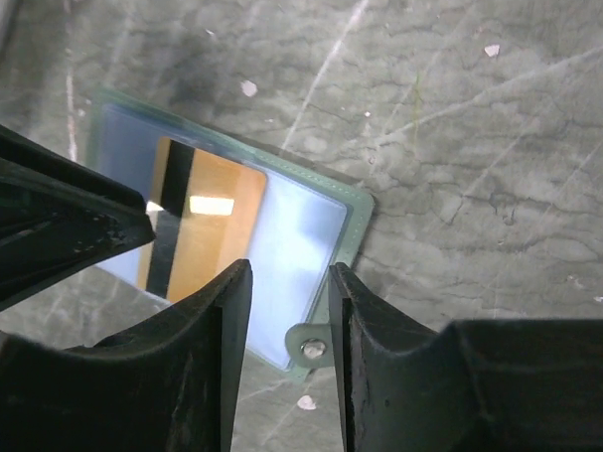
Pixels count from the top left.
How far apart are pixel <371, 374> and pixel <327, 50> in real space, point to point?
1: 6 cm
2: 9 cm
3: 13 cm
3

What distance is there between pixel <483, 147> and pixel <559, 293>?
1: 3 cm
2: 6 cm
2

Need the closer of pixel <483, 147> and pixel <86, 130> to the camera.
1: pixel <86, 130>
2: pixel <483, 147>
2

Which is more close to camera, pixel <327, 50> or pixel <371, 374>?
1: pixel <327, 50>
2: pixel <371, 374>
2

